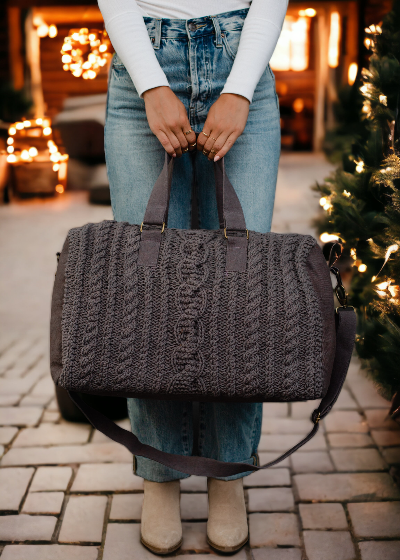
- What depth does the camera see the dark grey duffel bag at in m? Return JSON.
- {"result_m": 1.33}
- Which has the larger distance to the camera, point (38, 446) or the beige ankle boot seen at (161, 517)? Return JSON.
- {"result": "point (38, 446)"}
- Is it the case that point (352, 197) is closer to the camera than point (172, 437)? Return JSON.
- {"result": false}
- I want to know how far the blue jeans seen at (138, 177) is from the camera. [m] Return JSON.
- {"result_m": 1.47}
